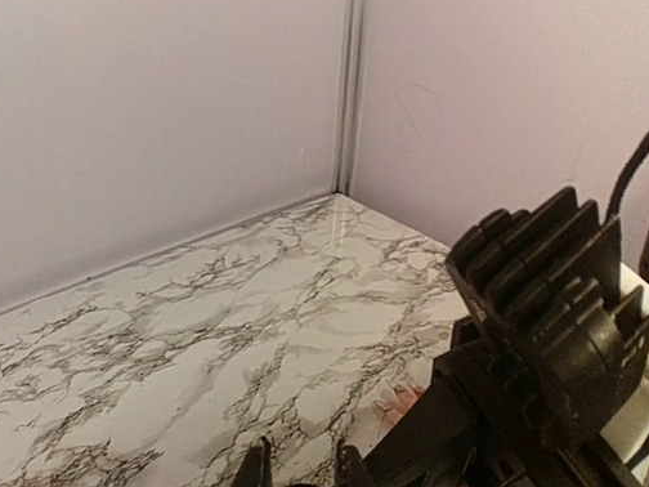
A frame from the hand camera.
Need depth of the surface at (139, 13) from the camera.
499mm.
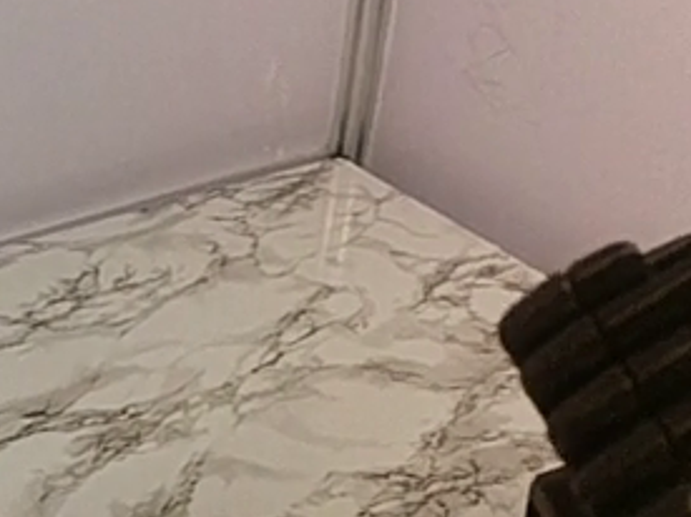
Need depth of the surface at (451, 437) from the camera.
524mm.
